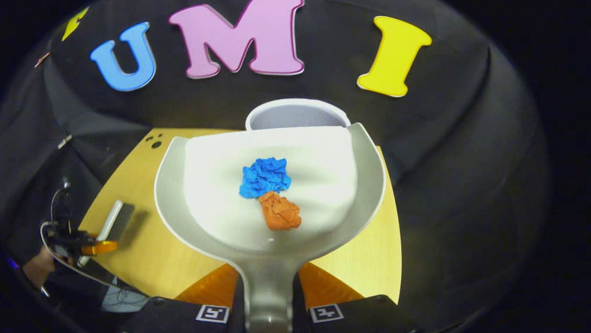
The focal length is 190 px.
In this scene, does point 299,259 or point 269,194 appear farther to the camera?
point 269,194

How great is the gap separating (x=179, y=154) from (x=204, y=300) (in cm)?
15.6

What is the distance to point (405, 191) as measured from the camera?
58.6 centimetres

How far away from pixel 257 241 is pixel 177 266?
324 mm

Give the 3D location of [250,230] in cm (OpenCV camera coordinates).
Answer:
(-3.7, 6.1, 14.8)

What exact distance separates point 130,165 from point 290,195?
66.5 centimetres

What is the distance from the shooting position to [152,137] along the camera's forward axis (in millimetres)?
611

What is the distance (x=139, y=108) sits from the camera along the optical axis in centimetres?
51.8

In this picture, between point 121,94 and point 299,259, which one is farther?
point 121,94

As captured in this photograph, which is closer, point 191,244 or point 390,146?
point 191,244

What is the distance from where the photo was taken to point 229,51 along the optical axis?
1.238ft

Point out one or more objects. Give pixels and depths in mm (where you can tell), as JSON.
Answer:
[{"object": "dustpan", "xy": [219, 211], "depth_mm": 155}, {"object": "bin", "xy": [296, 116]}]

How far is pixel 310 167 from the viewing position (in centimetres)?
17.8

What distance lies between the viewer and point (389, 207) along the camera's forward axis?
0.50 meters

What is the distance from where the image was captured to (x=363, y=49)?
13.66 inches

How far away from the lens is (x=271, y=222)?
15.1cm

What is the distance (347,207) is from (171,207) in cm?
15.2

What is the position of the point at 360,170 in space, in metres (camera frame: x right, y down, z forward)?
(0.061, 0.004, 0.169)
